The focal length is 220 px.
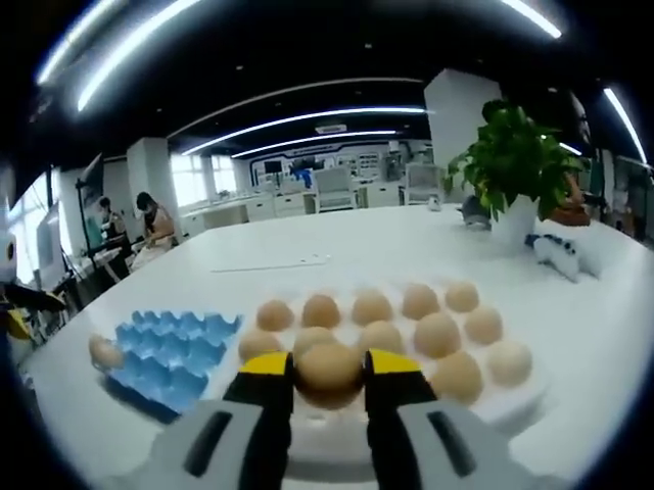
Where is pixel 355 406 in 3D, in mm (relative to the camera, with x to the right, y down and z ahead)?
(17, 105, 118)

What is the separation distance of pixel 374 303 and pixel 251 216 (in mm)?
2703

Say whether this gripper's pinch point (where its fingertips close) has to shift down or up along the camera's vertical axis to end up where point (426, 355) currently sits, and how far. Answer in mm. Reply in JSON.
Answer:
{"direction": "down", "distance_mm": 28}

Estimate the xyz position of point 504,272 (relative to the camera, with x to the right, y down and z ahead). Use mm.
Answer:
(311, 34, 289)

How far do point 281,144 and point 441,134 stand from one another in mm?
4160

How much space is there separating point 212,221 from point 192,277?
9.431 ft

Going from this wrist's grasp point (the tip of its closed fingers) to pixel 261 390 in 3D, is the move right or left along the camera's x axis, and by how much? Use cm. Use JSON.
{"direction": "left", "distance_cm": 3.7}

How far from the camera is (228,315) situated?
288mm

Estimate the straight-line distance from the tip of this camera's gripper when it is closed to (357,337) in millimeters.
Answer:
52

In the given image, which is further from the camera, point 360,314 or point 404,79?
point 404,79

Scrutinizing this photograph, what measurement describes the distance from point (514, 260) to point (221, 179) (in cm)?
645.5

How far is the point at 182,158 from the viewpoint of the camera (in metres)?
4.223

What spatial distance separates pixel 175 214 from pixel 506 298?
489.2cm

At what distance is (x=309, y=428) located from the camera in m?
0.105

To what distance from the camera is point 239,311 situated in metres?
0.298

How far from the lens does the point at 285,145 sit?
17.471ft

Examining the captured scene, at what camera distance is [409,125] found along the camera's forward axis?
16.502ft

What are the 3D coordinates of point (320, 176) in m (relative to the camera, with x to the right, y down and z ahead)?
(-0.109, -0.886, 2.363)

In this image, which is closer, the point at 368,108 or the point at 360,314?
the point at 360,314

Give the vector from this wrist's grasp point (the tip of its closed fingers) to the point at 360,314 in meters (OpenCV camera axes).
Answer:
(0.018, 0.005, 0.074)

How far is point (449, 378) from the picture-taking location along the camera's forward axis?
109 millimetres

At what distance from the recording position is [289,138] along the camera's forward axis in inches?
205.29

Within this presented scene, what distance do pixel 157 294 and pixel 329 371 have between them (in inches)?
19.14

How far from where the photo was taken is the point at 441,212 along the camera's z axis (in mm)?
764

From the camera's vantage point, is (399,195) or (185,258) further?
(399,195)

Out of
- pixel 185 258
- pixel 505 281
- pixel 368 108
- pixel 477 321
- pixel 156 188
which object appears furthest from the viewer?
pixel 368 108

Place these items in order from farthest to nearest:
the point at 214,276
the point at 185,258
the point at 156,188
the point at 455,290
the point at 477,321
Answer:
the point at 156,188 > the point at 185,258 > the point at 214,276 > the point at 455,290 > the point at 477,321
